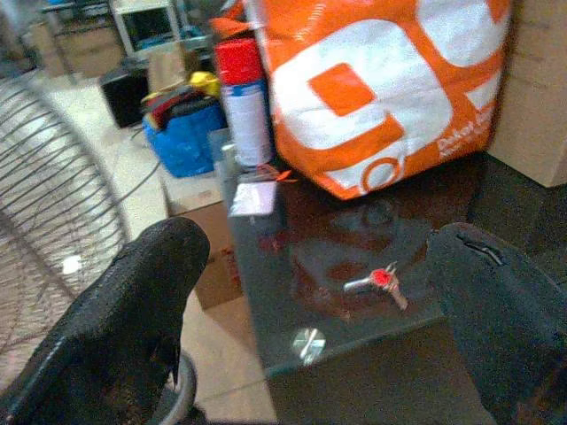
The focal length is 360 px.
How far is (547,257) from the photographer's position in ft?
1.287

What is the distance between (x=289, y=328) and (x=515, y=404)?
0.319 m

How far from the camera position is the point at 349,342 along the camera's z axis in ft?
1.144

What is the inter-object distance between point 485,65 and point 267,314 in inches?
15.37

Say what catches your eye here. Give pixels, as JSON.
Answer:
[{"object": "dark glass table", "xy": [292, 355]}]

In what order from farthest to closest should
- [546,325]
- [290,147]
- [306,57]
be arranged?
[290,147] > [306,57] > [546,325]

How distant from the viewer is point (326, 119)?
43.2cm

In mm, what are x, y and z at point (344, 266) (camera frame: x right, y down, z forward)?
(68, 61, 419)

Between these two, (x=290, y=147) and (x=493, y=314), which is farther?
(x=290, y=147)

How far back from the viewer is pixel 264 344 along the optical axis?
0.361 metres

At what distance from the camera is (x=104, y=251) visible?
352 mm

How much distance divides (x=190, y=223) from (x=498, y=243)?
74mm

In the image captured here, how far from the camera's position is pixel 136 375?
0.222 feet

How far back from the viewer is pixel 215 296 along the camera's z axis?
3.526 ft

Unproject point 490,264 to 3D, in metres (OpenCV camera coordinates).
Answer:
(0.042, 0.010, 0.074)

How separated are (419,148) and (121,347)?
467 millimetres

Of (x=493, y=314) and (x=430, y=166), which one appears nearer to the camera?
(x=493, y=314)

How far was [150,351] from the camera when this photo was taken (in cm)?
7.1
